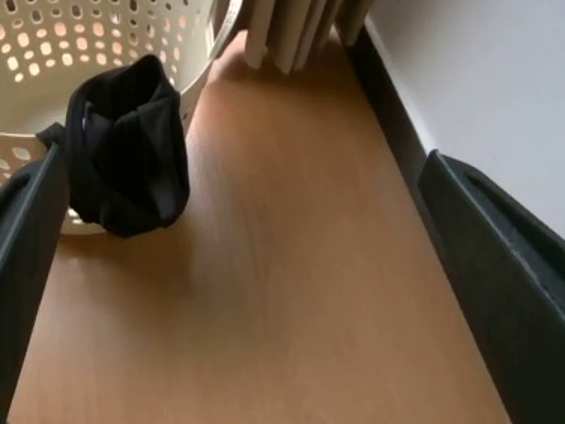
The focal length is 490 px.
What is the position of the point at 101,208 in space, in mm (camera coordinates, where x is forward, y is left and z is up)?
(535, 207, 4)

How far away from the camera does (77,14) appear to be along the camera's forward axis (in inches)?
29.06

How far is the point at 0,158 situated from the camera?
0.508 m

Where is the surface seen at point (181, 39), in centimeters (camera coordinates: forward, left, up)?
(72.1, 15.5, 26.4)

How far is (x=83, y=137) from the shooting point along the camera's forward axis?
19.47 inches

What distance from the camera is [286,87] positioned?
1132 mm

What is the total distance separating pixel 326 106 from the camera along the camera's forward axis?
1115 millimetres

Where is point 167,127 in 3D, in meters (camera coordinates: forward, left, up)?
(0.524, 0.127, 0.094)

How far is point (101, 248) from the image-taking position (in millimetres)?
846

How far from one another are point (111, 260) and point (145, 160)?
0.376m

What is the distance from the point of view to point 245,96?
109.9 cm

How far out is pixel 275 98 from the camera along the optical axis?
3.660 ft

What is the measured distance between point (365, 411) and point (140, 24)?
0.708m

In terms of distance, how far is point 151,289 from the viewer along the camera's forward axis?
2.747 ft

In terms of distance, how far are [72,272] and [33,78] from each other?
1.125 feet

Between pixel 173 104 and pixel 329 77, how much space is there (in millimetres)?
714
